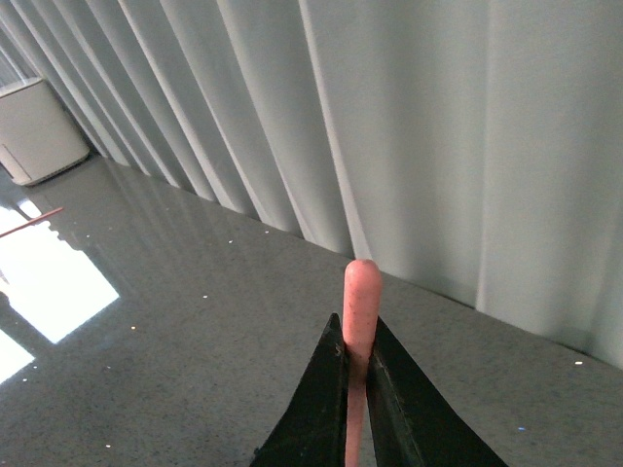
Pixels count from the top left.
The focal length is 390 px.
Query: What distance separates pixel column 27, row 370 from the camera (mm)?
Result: about 631 millimetres
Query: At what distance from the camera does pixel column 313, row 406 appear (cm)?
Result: about 6.7 centimetres
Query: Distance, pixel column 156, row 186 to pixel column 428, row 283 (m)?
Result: about 0.809 metres
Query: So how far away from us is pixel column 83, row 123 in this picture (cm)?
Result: about 124.1 centimetres
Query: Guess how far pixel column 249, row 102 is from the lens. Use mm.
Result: about 571 millimetres
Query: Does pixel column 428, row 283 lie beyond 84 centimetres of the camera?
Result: no
